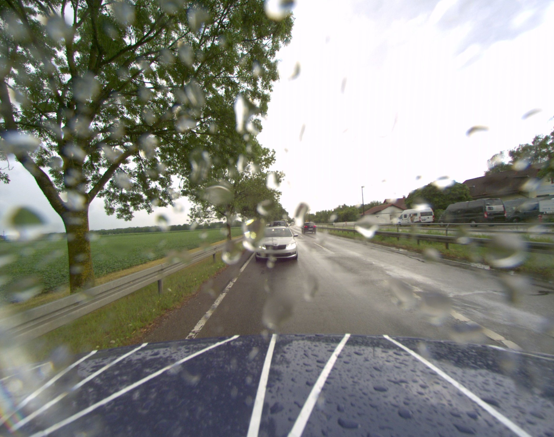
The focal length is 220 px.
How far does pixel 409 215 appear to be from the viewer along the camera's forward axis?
107 feet

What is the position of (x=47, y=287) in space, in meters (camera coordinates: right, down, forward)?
(-12.09, 3.62, 11.10)

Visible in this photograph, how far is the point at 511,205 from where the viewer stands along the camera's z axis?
2434cm

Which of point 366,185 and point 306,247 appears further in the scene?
point 366,185

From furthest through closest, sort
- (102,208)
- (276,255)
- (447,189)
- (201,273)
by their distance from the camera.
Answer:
(447,189)
(102,208)
(276,255)
(201,273)

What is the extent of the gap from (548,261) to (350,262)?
6.10 m

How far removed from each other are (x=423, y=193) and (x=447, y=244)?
2913 cm

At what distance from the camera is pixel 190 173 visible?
10240 millimetres

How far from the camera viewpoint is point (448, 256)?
29.3ft

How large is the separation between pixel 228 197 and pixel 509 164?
66617 millimetres

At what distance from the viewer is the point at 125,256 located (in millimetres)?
21131

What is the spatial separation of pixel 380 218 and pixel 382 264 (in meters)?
45.4

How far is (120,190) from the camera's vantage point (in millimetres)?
10456

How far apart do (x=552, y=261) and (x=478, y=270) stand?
251cm

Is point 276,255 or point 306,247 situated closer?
point 276,255

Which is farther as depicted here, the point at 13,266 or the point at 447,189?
the point at 447,189

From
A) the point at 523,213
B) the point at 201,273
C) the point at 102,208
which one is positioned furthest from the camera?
the point at 523,213

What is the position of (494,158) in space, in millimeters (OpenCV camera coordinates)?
(53008, -14418, 53841)

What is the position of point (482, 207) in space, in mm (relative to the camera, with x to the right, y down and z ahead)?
(20223, -1019, 21594)

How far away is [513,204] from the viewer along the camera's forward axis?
24.1 metres

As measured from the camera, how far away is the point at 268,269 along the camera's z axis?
25.9 feet

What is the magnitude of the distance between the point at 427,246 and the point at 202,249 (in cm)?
2107

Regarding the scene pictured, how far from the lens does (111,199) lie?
10.7m
